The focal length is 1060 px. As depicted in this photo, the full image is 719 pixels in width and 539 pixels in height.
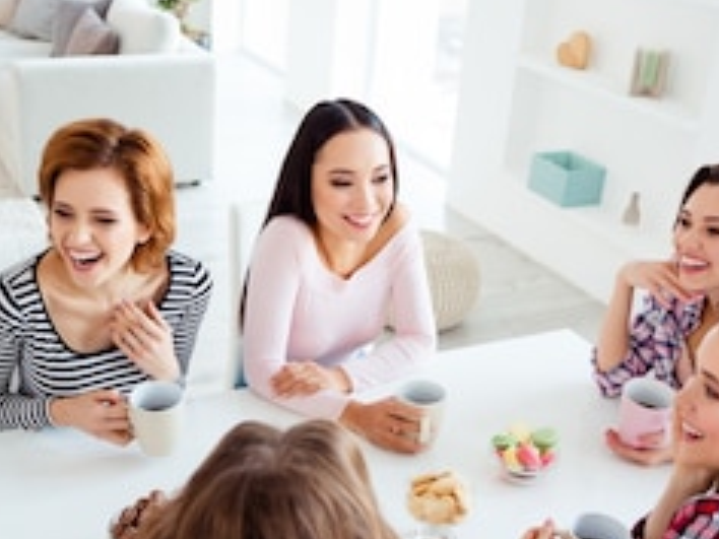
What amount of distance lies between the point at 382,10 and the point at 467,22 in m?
1.15

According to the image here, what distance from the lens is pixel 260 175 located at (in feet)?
16.4

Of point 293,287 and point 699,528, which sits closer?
point 699,528

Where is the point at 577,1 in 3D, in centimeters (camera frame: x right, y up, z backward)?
(82, 101, -407)

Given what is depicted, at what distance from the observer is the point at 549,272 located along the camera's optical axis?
4.13m

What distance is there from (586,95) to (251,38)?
3834 millimetres

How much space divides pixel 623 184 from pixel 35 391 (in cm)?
280

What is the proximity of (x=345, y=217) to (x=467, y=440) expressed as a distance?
47 centimetres

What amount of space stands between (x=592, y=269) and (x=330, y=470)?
3.23 meters

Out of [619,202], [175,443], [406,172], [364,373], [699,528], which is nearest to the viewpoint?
[699,528]

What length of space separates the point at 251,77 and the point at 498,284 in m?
3.31

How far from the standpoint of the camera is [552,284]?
4.02 metres

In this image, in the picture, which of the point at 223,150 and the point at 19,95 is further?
the point at 223,150

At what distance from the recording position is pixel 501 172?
4.40 metres

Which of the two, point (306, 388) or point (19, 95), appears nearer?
point (306, 388)

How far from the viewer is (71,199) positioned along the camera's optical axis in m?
1.55

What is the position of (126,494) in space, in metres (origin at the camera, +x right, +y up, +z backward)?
(-0.31, -0.30, -1.42)

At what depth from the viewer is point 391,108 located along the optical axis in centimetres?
568

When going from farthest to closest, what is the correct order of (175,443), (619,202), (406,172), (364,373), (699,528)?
(406,172) > (619,202) > (364,373) > (175,443) > (699,528)

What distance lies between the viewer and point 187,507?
0.82 metres

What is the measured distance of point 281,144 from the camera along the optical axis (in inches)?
216

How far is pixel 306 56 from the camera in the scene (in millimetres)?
5942

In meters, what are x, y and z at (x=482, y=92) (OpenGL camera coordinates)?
(0.51, 0.72, -4.43)
